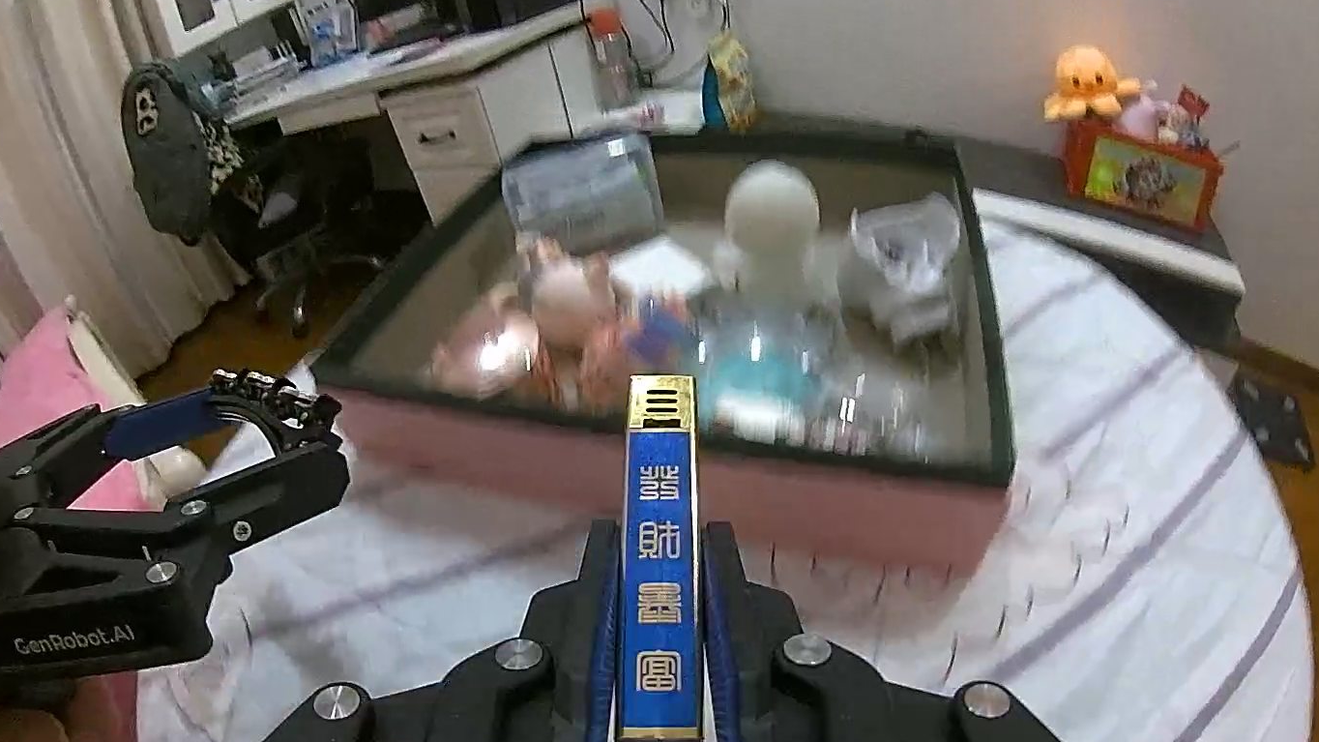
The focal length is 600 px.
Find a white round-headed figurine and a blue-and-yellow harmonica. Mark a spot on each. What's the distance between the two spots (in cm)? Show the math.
White round-headed figurine: pixel (773, 201), depth ≈ 24.4 cm
Blue-and-yellow harmonica: pixel (655, 712), depth ≈ 8.3 cm
Gap across the image ≈ 14.0 cm
Depth gap = 24.4 − 8.3 = 16.1 cm
Total distance = √(gap across the image² + depth gap²) = √(14.0² + 16.1²) = 21.3 cm
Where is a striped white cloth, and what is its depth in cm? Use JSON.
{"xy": [1138, 604], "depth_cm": 15.0}
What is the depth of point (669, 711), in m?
0.083
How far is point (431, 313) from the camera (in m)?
0.307
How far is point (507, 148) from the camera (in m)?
1.143
